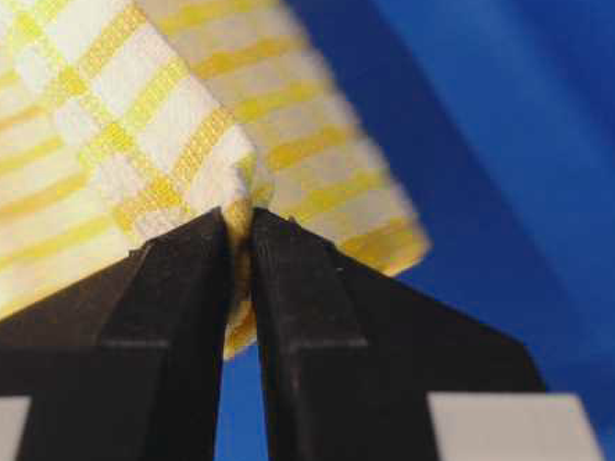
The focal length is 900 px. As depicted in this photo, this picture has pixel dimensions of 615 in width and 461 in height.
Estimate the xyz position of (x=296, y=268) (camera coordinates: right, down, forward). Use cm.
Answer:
(-0.1, 0.5, 11.5)

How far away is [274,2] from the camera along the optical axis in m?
0.25

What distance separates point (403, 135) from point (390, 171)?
1.0 cm

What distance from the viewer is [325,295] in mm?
103

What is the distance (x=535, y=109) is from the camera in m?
0.23

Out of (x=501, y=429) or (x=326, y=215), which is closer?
(x=501, y=429)

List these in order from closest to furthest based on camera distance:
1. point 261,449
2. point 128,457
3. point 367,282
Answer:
point 128,457 < point 367,282 < point 261,449

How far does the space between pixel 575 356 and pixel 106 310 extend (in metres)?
0.15

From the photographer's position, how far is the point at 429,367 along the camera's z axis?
0.276 feet

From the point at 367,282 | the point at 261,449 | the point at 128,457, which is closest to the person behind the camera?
the point at 128,457

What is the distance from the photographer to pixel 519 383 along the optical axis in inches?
3.23

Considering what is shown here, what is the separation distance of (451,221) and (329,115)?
0.04 metres

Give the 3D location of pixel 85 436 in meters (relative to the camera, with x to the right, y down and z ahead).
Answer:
(-0.018, 0.016, 0.071)

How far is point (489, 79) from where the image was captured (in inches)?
9.36

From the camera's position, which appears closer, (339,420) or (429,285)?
(339,420)

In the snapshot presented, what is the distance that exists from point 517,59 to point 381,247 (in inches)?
2.48

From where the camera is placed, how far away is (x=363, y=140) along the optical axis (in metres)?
0.24

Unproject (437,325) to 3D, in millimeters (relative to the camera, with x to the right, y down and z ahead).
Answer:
(13, 10, 94)

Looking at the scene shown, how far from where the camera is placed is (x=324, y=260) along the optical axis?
0.390ft

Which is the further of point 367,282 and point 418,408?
point 367,282

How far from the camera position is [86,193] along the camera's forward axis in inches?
9.54

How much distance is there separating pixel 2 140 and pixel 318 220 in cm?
9.5
